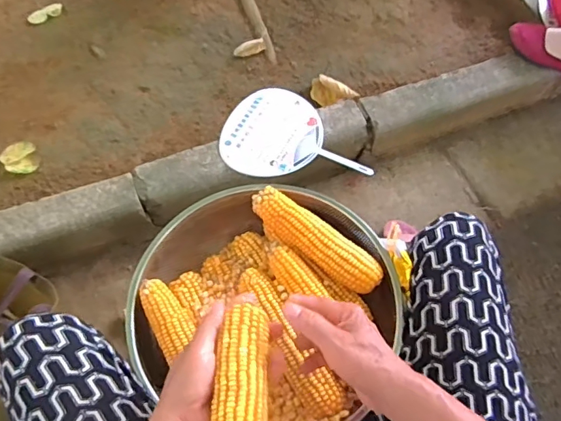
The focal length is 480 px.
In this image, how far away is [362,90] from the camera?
116.7 centimetres

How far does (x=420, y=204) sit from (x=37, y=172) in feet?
2.762

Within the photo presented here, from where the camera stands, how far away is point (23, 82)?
1.175m

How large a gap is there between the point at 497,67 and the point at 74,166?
0.971 meters

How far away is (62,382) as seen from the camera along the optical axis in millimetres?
448

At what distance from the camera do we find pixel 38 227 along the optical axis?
881 mm

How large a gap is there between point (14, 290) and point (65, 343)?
393 millimetres

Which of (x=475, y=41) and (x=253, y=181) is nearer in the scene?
(x=253, y=181)

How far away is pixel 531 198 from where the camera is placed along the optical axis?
1.052 metres

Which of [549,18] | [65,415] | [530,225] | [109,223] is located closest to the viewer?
[65,415]

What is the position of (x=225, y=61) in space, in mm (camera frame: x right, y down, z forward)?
(-138, -376, 1210)

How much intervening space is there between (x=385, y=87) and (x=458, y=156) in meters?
0.242

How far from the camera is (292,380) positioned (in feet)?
1.729

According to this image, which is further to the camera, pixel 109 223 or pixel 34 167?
pixel 34 167

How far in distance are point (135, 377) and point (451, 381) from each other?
320 mm

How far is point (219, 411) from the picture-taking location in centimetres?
38.7

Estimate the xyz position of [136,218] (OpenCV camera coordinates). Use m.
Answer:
(-0.282, 0.016, 0.939)

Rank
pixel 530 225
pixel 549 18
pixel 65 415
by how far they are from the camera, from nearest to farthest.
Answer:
pixel 65 415, pixel 530 225, pixel 549 18

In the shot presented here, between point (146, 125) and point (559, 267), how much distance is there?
0.946 m

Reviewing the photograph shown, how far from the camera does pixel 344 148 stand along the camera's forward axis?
1016mm

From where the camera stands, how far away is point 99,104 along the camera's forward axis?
113.9 cm

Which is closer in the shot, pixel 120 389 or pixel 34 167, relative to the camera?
pixel 120 389

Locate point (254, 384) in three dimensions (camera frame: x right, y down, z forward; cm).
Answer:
(-2.2, 14.6, 40.1)
